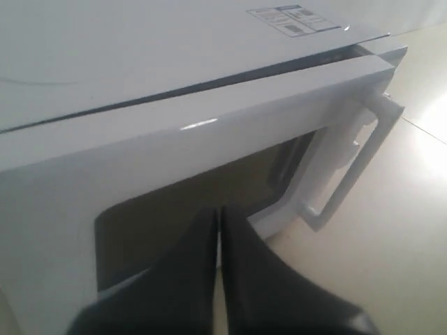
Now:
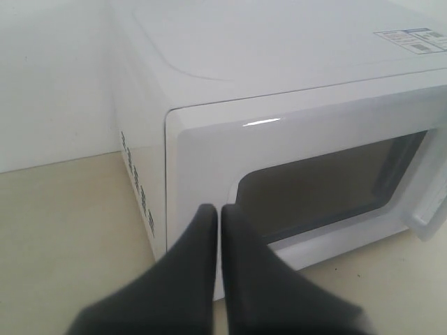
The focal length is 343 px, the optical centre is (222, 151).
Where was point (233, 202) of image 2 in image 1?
[90, 245]
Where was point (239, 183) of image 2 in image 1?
[94, 224]
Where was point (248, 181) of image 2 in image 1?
[107, 216]
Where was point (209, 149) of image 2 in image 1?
[32, 195]
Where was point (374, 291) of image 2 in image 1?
hidden
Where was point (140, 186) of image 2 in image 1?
out of view
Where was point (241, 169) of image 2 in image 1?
[92, 207]
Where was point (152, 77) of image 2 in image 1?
out of view
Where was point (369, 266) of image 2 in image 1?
hidden
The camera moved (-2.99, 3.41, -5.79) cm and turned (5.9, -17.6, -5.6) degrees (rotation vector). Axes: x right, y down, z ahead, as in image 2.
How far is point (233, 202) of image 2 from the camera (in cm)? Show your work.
Match in image 1: (90, 245)
Lens distortion: small
Corrected for the turn = (90, 245) rotated by (-5.9, 17.6, 5.6) degrees = (189, 268)
Shift in y = 268 - 202 = 66 px
Pixels from centre = 268 - 151 = 117 px
Depth = (focal length × move down - pixels from centre × move ahead) / shift = (343 × 3.41 - 117 × (-5.79)) / 66 = (1169.63 - (-677.43)) / 66 = 1847.06 / 66 = 28.0 cm
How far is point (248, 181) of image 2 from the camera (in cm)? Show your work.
Match in image 1: (107, 216)
Lens distortion: small
Corrected for the turn = (107, 216) rotated by (-5.9, 17.6, 5.6) degrees = (208, 243)
Shift in y = 243 - 181 = 62 px
Pixels from centre = 243 - 151 = 92 px
Depth = (focal length × move down - pixels from centre × move ahead) / shift = (343 × 3.41 - 92 × (-5.79)) / 62 = (1169.63 - (-532.68)) / 62 = 1702.31 / 62 = 27.5 cm
